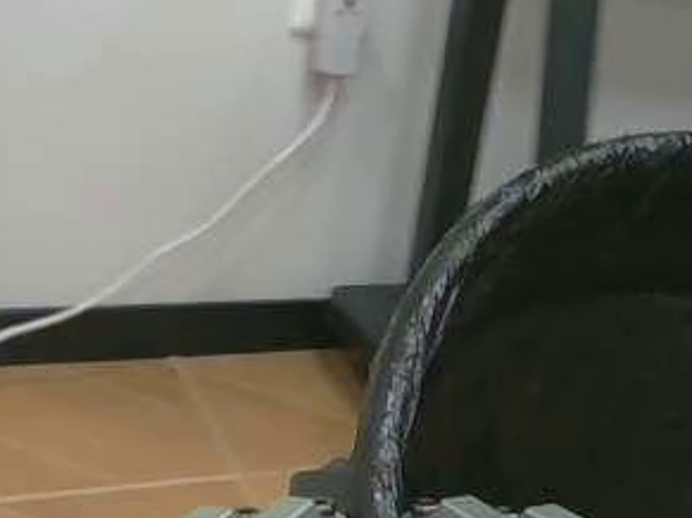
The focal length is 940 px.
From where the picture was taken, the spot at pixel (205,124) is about 932 mm away.
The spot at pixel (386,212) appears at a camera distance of 1049 mm.
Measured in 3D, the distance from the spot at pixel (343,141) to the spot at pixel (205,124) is 152 mm.
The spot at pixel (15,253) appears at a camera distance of 902 mm.
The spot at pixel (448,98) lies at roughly 897 mm from the camera.
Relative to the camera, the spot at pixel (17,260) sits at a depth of 905 mm.
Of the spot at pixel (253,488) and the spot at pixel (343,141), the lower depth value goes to the spot at pixel (253,488).
